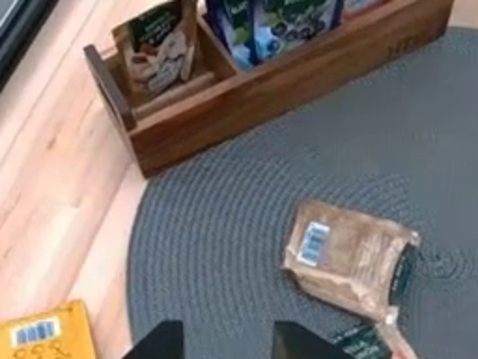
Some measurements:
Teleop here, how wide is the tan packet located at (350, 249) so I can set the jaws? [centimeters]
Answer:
7.3 centimeters
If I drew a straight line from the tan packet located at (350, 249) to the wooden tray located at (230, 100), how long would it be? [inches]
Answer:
4.8 inches
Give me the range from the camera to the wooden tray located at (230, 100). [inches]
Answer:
15.4 inches
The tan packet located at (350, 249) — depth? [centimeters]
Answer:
36.1 centimeters
